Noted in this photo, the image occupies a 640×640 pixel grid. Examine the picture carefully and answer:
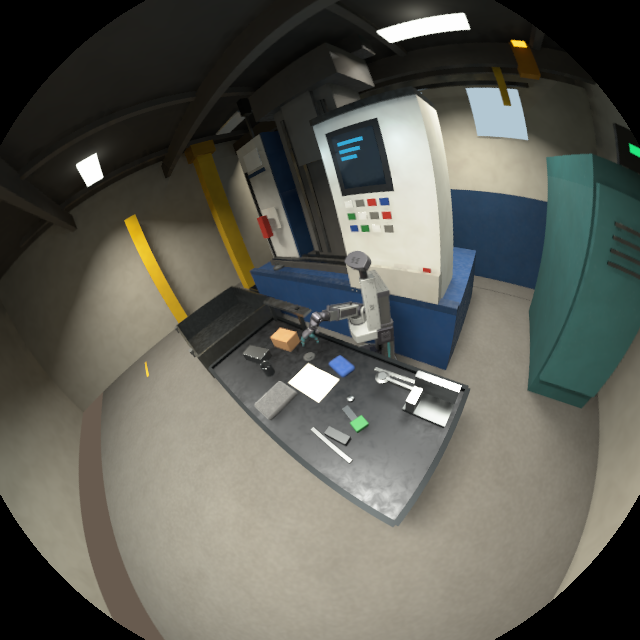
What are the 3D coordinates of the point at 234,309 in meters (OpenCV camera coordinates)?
(-1.960, -0.241, 4.772)

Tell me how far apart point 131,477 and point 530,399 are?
17.656ft

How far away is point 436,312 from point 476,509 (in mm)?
1926

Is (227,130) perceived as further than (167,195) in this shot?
No

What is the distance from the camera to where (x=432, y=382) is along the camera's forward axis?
1165 mm

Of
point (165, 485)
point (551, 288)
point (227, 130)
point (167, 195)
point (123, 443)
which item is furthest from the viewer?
point (167, 195)

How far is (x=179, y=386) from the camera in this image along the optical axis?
3258 millimetres

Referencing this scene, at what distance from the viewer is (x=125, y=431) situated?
2545 millimetres

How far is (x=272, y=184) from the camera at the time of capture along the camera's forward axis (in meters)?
3.047

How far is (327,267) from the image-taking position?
3.165 m

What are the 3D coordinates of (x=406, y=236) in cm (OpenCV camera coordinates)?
(77.2, -74.5, 176.0)

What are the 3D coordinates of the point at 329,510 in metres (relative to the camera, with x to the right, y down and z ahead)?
(0.084, 1.683, 1.426)

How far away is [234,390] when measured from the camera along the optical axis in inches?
69.45

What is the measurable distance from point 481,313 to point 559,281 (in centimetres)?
158.9

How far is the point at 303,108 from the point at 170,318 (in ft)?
18.781

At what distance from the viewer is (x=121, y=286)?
3.862 m

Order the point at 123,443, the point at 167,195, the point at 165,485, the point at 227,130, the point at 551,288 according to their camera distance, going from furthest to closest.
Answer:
the point at 167,195, the point at 227,130, the point at 123,443, the point at 165,485, the point at 551,288

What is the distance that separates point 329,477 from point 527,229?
175.52 inches

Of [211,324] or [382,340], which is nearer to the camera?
[382,340]

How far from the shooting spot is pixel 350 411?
133.6 centimetres

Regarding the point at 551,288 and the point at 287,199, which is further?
the point at 287,199

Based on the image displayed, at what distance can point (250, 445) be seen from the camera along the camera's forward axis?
7.057 ft

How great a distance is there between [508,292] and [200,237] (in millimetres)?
7320
